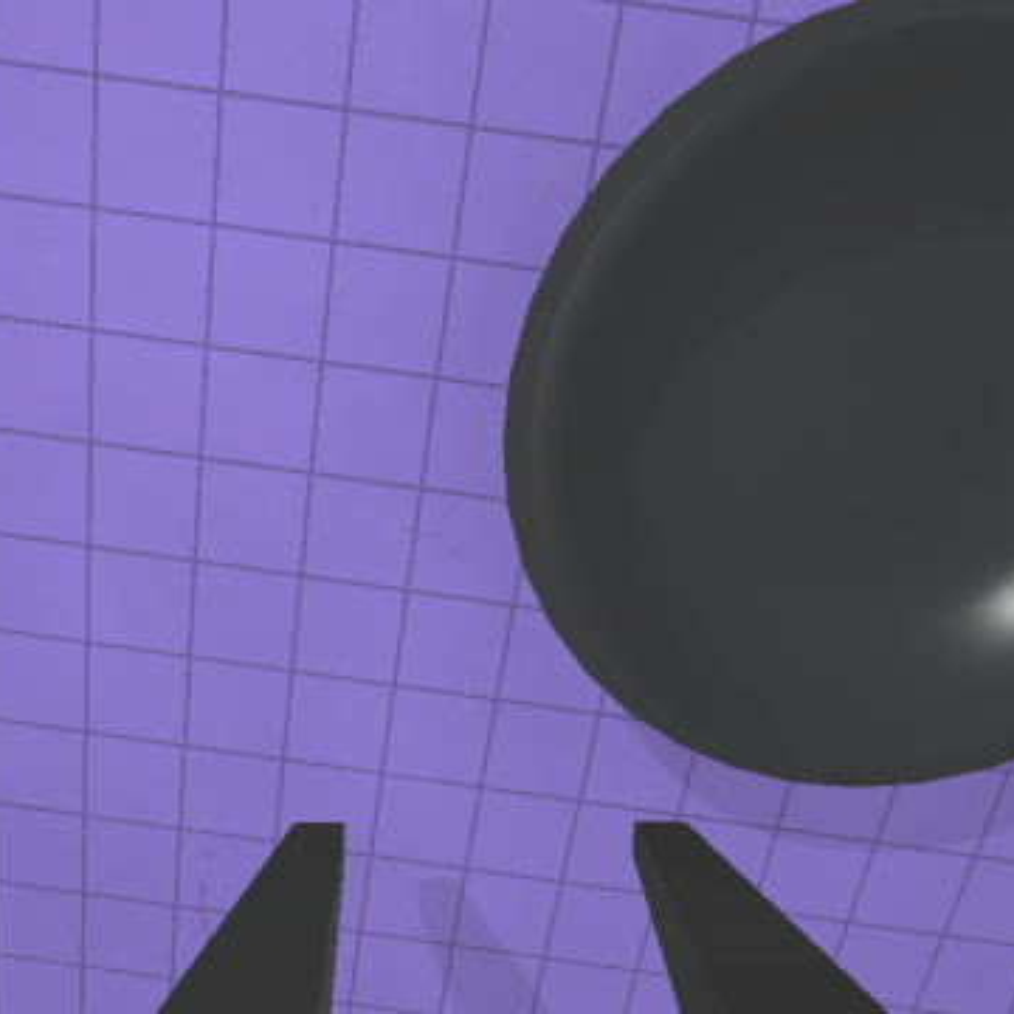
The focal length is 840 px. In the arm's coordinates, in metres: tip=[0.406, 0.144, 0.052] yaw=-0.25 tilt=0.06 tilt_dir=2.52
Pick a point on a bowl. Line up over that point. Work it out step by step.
Bowl: pixel (922, 387)
Where the gripper would land: (484, 744)
Offset right in the image ≈ 0.052 m
Offset up in the image ≈ 0.054 m
Image right, in the arm's axes = (cos(yaw), sin(yaw)) = (cos(-0.25), sin(-0.25)) = (0.969, -0.247)
Image up, in the arm's axes = (-sin(yaw), cos(yaw)) = (0.247, 0.969)
Move = offset right × image right + offset up × image up = 0.052 × (0.969, -0.247) + 0.054 × (0.247, 0.969) = (0.064, 0.039) m
Goal = tip + move = (0.406, 0.144) + (0.064, 0.039) = (0.470, 0.183) m
Distance to move = √(0.064² + 0.039²) = 0.075 m
Lined up to begin with (within 0.02 m)? 0.075 ≥ 0.02, so no
